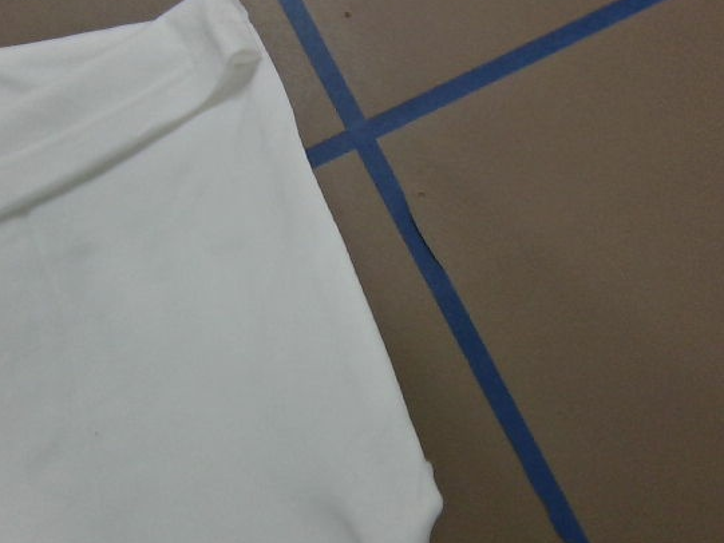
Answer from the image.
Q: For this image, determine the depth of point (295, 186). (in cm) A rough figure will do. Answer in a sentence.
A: In camera coordinates, point (295, 186) has a depth of 26cm.
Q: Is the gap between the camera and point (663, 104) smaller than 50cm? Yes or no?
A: yes
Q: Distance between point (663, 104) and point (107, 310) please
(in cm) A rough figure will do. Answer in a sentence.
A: A string stretched from point (663, 104) to point (107, 310) would measure 27cm.
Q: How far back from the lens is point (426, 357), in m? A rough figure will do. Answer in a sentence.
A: The camera sees point (426, 357) at a depth of 0.26m.
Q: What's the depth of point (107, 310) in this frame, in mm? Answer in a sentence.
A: The distance from the camera to point (107, 310) is 262mm.
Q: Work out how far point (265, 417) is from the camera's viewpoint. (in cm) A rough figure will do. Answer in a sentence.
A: Seen from the camera, point (265, 417) lies at a depth of 25cm.
